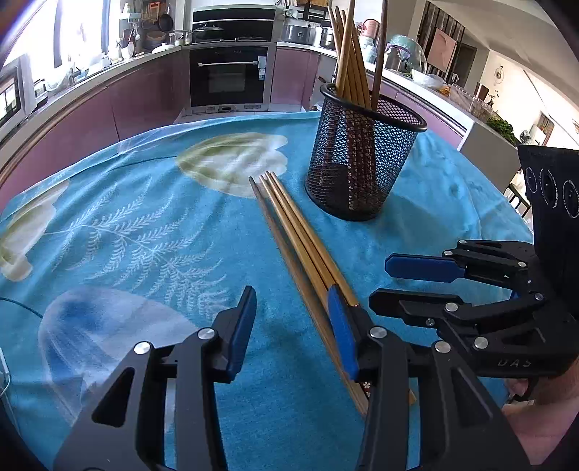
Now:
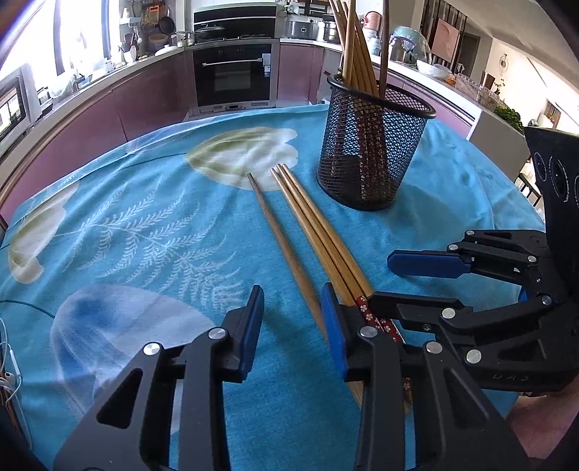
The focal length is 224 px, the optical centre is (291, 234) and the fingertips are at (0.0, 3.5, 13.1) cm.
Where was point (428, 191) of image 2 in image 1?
[416, 201]
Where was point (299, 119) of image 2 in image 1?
[291, 125]
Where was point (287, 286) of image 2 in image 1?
[273, 294]
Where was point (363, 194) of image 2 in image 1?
[350, 205]
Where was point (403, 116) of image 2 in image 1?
[394, 128]
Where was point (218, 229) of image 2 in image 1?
[205, 235]
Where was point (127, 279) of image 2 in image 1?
[114, 282]
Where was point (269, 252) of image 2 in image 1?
[255, 259]
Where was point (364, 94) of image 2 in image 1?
[356, 106]
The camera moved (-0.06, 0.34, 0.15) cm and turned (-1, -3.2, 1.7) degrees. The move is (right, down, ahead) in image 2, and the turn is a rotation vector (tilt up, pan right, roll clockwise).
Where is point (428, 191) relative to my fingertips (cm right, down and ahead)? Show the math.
Match in image 1: (416, 201)
Lens distortion: too large to triangulate
Estimated depth ~ 21.6 cm
Right of the camera ~ 15.6 cm
Down from the camera ~ -4.9 cm
From the fingertips = (right, down, depth) - fingertips = (15.6, -4.9, 21.6) - (0.0, 3.5, 13.1) = (15.6, -8.4, 8.5) cm
Between the fingers? no
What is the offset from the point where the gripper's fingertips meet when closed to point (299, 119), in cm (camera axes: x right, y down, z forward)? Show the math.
Match in image 1: (291, 125)
Lens distortion: small
With the camera's turn undone = (291, 125) rotated by (1, 3.2, -1.7) degrees = (300, 120)
Disparity in x = 300 - 299 = 1 px, too small to triangulate
Estimated depth ~ 28.8 cm
Right of the camera ~ 1.1 cm
Down from the camera ~ -16.4 cm
From the fingertips = (right, down, depth) - fingertips = (1.1, -16.4, 28.8) - (0.0, 3.5, 13.1) = (1.1, -19.9, 15.7) cm
Between the fingers? no
